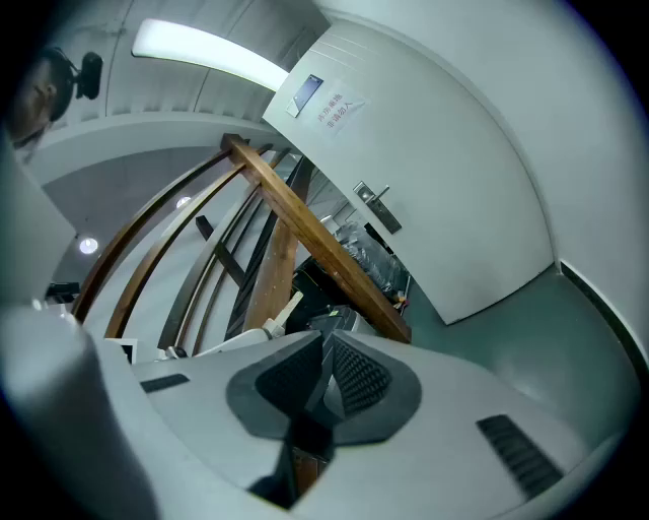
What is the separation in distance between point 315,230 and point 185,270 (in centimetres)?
177.5

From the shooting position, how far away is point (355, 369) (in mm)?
80

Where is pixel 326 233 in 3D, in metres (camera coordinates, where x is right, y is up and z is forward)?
(0.000, 0.179, 1.092)

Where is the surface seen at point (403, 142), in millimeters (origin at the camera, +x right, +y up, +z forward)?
(382, 571, 607)

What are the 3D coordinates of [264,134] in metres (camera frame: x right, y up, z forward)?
(-0.658, 1.314, 1.308)

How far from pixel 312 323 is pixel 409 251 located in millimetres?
726

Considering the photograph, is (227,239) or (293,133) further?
(227,239)

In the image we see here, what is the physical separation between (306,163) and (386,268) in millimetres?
1899

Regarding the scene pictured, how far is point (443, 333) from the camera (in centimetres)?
91.4

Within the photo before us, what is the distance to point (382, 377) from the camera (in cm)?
6.0

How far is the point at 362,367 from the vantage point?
0.247ft

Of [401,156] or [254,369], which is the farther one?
[401,156]

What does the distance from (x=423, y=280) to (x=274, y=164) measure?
62.41 inches

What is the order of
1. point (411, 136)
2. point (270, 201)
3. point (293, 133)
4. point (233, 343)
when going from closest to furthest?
point (233, 343) < point (411, 136) < point (293, 133) < point (270, 201)

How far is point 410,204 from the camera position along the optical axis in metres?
0.73

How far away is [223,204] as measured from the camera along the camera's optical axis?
224.8 cm

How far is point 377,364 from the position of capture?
0.216 feet

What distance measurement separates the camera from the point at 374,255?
1638 millimetres

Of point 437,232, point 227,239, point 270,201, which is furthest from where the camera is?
point 227,239

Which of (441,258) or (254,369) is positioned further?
(441,258)

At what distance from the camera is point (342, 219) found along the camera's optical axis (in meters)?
5.70

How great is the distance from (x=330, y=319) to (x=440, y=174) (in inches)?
37.35

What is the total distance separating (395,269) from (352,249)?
2.193 ft
